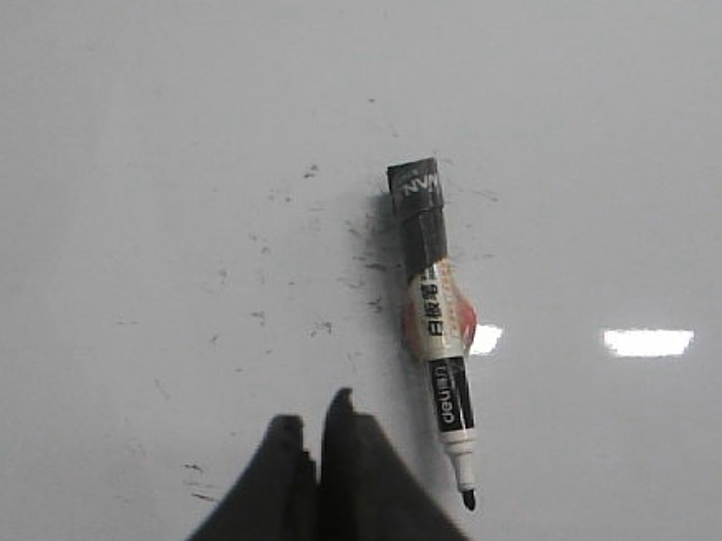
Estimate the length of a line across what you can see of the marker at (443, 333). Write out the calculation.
Real size ≈ 2.7 cm
Edge pixels: (406, 338), (472, 331)
Size in the image = sqrt((472 - 406)^2 + (338 - 331)^2) = 66 px
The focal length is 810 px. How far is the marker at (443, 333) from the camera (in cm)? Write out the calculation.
Depth = focal length * real size / size in the image = 810 * 2.7 / 66 = 33.1 cm
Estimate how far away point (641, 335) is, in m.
0.34
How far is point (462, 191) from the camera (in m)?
0.35
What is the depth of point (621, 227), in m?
0.35
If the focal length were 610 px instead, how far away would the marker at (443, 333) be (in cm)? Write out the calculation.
Depth = focal length * real size / size in the image = 610 * 2.7 / 66 = 25.0 cm
